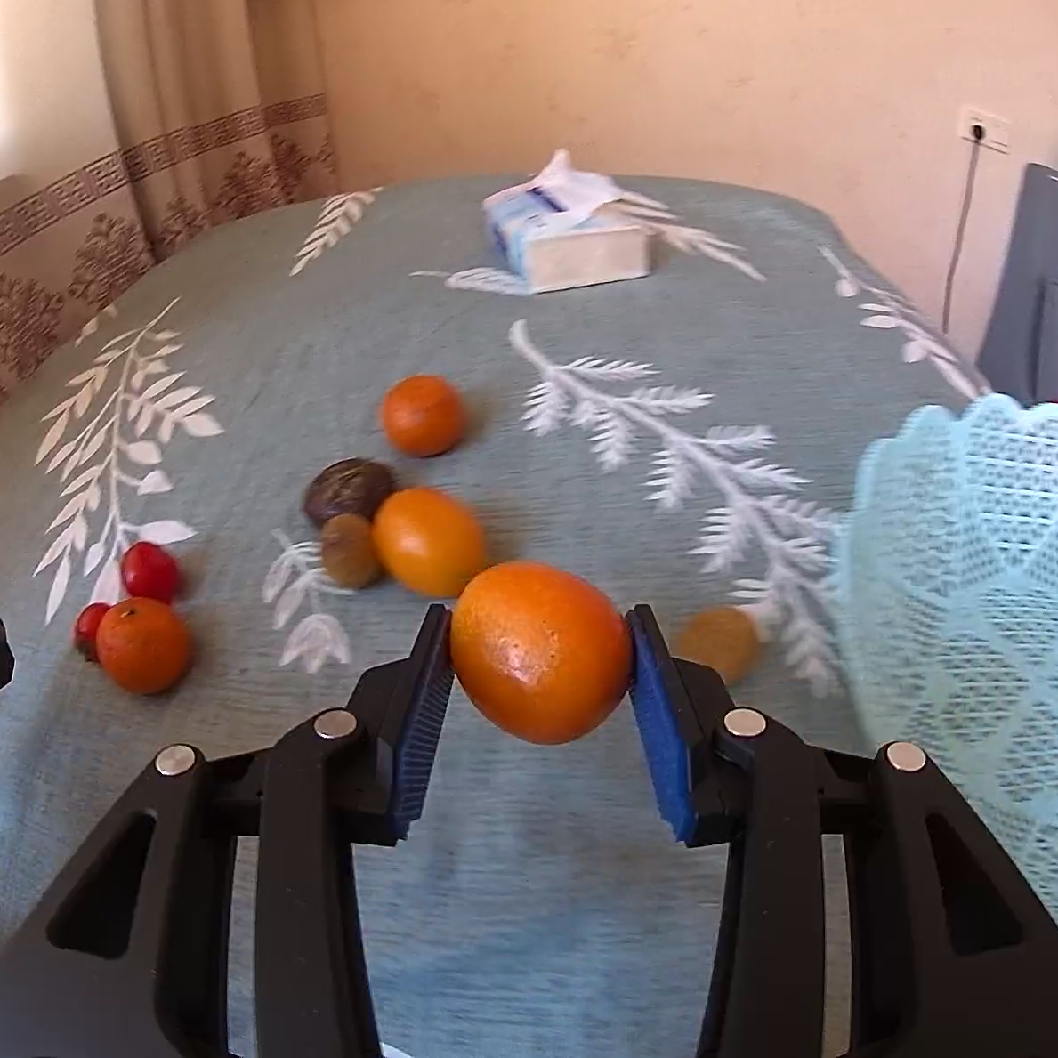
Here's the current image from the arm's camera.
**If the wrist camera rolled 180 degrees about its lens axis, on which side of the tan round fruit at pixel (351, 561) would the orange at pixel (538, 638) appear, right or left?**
left

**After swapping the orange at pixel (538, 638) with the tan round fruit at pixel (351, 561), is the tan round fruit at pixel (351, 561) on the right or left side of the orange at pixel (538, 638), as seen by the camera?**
right

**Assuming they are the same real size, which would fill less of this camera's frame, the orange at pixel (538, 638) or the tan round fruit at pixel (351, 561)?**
the tan round fruit

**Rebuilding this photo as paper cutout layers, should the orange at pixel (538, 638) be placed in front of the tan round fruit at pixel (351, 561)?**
yes

